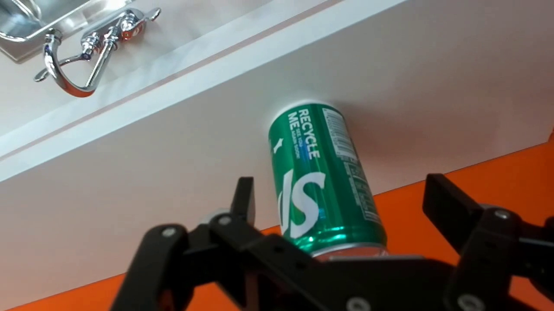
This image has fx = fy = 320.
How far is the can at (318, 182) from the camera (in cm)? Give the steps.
Actual size ≈ 5.2 cm
Edge pixels: (275, 188), (365, 176)
Apparent size = √((365 − 275)² + (188 − 176)²) = 91 px
Distance = focal length × actual size ÷ apparent size = 320 × 5.2 ÷ 91 = 18.3 cm
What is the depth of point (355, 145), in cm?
25.6
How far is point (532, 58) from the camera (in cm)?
20.6
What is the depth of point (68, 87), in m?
0.504
